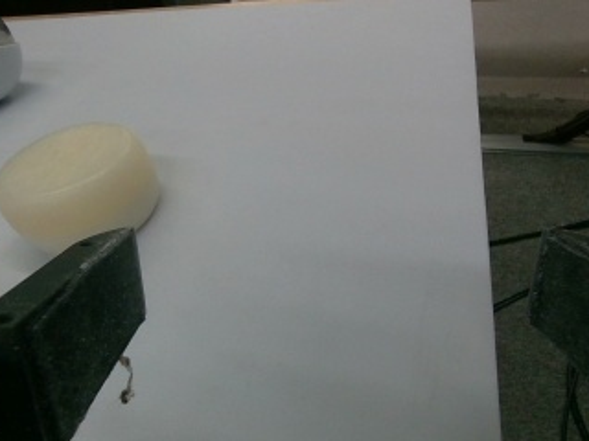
camera-nearest of the point at (89, 78) and the point at (416, 226): the point at (416, 226)
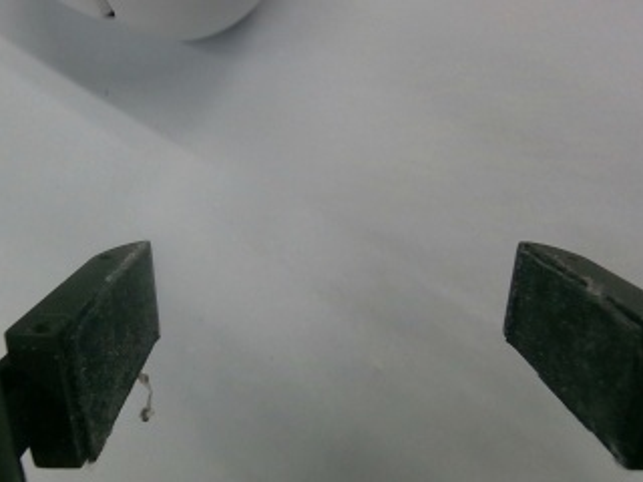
camera-nearest of the point at (201, 187) and the point at (629, 304): the point at (629, 304)
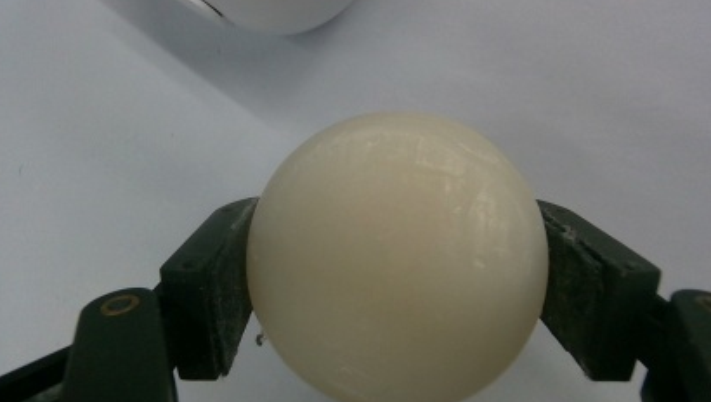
camera-nearest of the point at (418, 238) and the point at (59, 323): the point at (418, 238)
